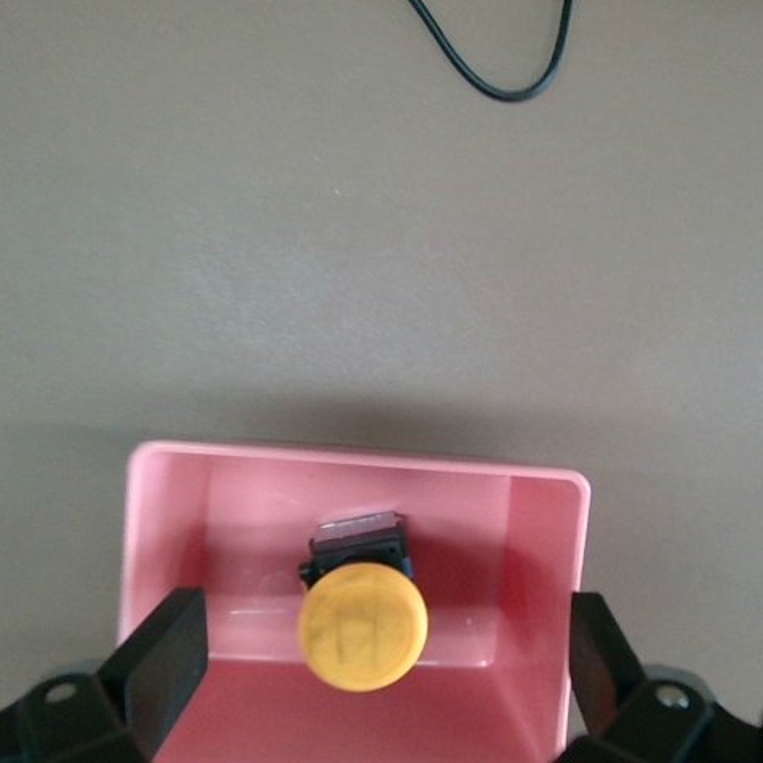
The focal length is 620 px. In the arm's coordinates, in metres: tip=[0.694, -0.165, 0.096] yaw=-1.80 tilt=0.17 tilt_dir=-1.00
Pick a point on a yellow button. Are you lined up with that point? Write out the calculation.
Yellow button: pixel (363, 611)
Where the gripper would land: (388, 579)
Error right in the image ≈ -0.008 m
Error up in the image ≈ -0.009 m
Image right, in the arm's axes = (cos(yaw), sin(yaw)) = (cos(-1.80), sin(-1.80)) = (-0.227, -0.974)
Image up, in the arm's axes = (-sin(yaw), cos(yaw)) = (0.974, -0.227)
Move = error right · image right + error up · image up = -0.008 · (-0.227, -0.974) + (-0.009) · (0.974, -0.227) = (-0.007, 0.010) m
Goal = tip + move = (0.694, -0.165) + (-0.007, 0.010) = (0.687, -0.155) m
Distance to move = √((-0.007)² + 0.010²) = 0.012 m
Lined up (within 0.02 m)? 0.012 < 0.02, so yes
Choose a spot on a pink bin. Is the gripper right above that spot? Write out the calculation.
Pink bin: pixel (223, 519)
Where the gripper would land: (388, 579)
Error right in the image ≈ -0.065 m
Error up in the image ≈ 0.004 m
Image right, in the arm's axes = (cos(yaw), sin(yaw)) = (cos(-1.80), sin(-1.80)) = (-0.227, -0.974)
Image up, in the arm's axes = (-sin(yaw), cos(yaw)) = (0.974, -0.227)
Move = error right · image right + error up · image up = -0.065 · (-0.227, -0.974) + 0.004 · (0.974, -0.227) = (0.019, 0.062) m
Goal = tip + move = (0.694, -0.165) + (0.019, 0.062) = (0.713, -0.103) m
Distance to move = √(0.019² + 0.062²) = 0.065 m
Lined up (within 0.02 m)? 0.065 ≥ 0.02, so no
